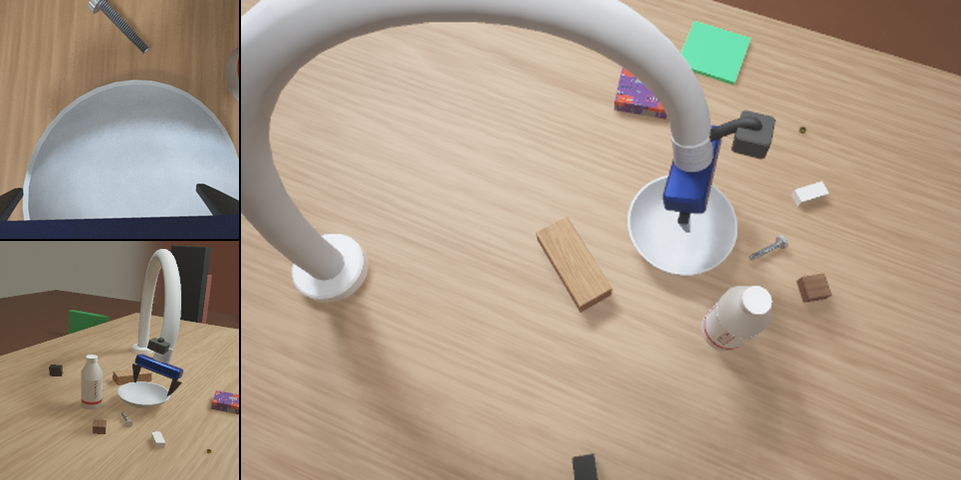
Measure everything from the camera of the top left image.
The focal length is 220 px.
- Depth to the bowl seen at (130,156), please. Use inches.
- Roughly 6.8 in.
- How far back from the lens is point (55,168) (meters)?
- Roughly 0.150 m.
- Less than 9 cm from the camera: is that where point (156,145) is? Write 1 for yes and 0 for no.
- 0
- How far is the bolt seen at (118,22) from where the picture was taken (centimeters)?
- Roughly 16.8 cm.
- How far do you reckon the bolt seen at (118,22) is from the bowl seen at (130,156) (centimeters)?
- Roughly 10.2 cm.
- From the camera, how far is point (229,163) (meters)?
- Roughly 0.164 m.
